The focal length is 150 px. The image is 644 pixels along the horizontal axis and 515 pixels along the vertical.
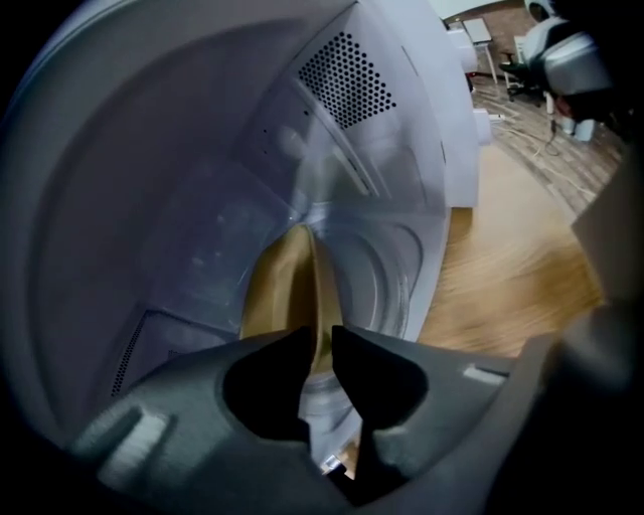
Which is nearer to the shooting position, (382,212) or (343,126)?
(343,126)

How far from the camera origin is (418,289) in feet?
0.424

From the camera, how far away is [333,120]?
0.313ft

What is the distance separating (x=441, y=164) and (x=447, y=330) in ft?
0.511

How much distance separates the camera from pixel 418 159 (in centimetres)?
9.4

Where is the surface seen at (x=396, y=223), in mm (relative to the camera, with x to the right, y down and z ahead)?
(87, -35, 162)

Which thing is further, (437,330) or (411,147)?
(437,330)

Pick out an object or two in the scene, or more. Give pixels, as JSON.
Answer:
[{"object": "glass turntable", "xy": [392, 267]}, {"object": "perforated vent panel", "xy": [347, 75]}, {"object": "container", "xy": [280, 292]}]

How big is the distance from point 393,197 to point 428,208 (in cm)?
3.6

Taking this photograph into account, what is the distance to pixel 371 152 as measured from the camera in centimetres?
10.8

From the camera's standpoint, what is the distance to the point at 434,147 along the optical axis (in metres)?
0.082

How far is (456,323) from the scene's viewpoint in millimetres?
117

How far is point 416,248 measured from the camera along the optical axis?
0.141 metres

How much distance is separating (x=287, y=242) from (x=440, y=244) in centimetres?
15.5

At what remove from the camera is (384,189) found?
139mm

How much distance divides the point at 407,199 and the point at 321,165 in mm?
96

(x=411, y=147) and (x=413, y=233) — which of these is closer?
(x=411, y=147)

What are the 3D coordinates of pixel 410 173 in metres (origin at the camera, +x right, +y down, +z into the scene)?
(0.074, -0.067, 0.108)
